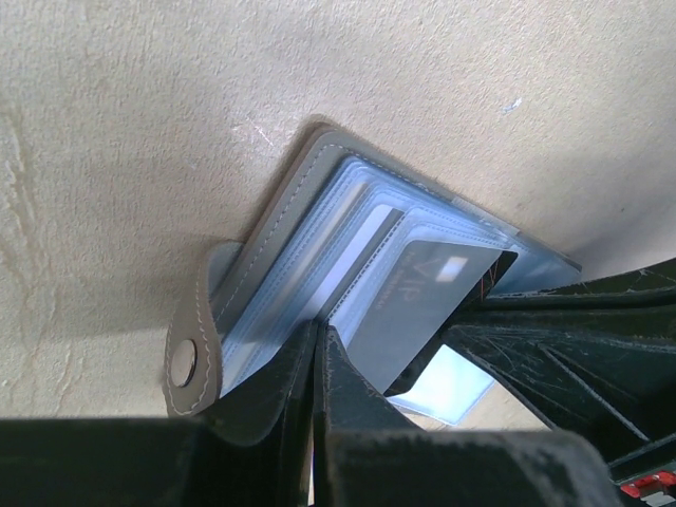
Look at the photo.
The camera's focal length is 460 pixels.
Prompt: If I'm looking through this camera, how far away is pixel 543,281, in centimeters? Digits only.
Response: 19.8

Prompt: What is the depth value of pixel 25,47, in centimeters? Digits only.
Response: 8.5

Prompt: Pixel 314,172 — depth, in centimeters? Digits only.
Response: 12.1

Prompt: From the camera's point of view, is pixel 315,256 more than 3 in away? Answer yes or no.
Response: yes

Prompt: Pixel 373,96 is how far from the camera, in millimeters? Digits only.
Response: 120

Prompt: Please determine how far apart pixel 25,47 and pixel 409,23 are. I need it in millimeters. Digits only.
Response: 83

